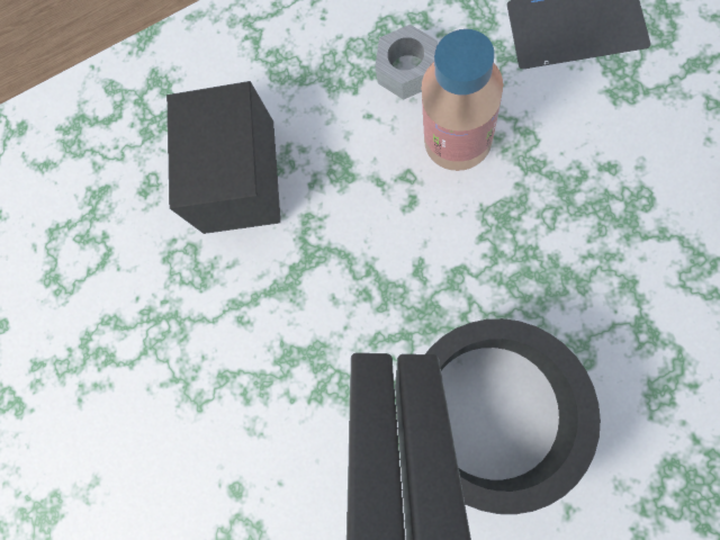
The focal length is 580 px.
Q: What depth would a depth sensor at the camera report for the box at pixel [222, 159]?
Options: 0.669m | 0.345m
A: 0.345m
Q: Report the depth value at the point at [502, 484].
Options: 0.588m | 0.314m
A: 0.314m
Q: distance camera the point at [339, 515]
Options: 0.341m | 0.530m
A: 0.341m
Q: Which sits closer to the camera, the point at [78, 39] or the card at pixel [575, 29], in this frame?
Options: the card at pixel [575, 29] | the point at [78, 39]
A: the card at pixel [575, 29]
Q: Depth of the bottle at pixel [461, 100] from the viewer?
Options: 0.215m | 0.306m | 0.151m | 0.106m
A: 0.306m
